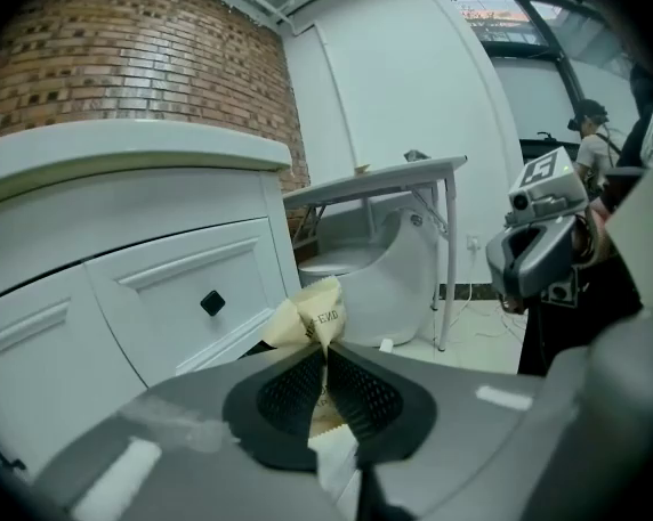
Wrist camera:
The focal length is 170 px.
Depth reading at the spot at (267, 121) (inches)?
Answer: 32.4
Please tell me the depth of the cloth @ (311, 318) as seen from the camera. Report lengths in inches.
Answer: 4.4
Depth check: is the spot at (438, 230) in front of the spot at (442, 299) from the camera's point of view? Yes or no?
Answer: Yes.
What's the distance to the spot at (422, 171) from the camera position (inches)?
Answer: 17.4
